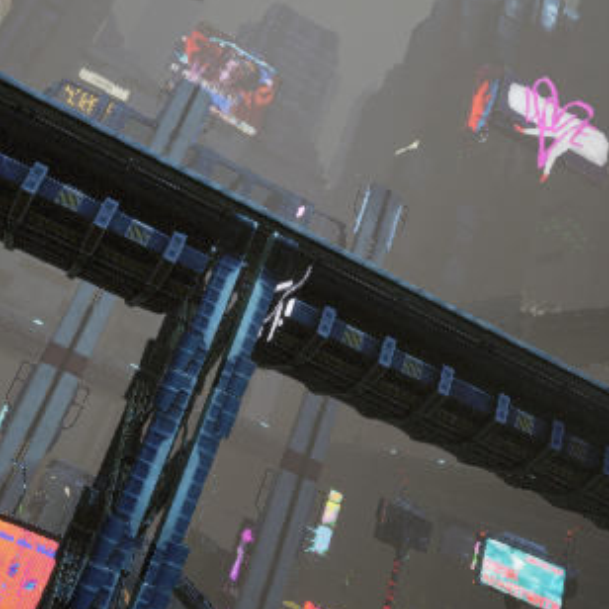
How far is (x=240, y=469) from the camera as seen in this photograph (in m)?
78.9

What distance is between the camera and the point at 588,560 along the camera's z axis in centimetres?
3658

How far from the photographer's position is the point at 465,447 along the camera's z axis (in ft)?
46.3

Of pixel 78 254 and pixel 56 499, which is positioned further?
pixel 56 499

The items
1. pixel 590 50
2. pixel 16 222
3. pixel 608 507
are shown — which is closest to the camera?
pixel 16 222

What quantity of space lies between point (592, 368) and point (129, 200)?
57671mm

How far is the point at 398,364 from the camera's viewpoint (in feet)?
41.9

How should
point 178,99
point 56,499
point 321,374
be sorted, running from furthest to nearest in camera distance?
point 178,99, point 56,499, point 321,374

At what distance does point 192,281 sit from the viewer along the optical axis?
37.4 feet

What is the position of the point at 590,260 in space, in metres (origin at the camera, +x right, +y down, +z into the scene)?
(26.96, -5.12, 65.60)

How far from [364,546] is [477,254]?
4130 cm

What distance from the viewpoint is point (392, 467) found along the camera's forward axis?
5430 cm

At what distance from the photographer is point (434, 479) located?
50.0m

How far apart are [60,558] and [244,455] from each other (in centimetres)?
6863

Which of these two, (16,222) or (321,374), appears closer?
(16,222)

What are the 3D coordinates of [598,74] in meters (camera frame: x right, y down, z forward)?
(33.59, -27.18, 74.44)

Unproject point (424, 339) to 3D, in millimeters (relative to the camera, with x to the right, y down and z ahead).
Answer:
(2182, 509, 12895)

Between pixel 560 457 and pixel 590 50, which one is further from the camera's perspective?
pixel 590 50

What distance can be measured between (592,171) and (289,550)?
49941mm

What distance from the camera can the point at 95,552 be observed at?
33.3ft

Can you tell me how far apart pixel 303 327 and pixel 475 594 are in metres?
35.1

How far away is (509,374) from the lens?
13575 millimetres

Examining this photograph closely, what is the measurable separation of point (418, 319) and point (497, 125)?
183 ft
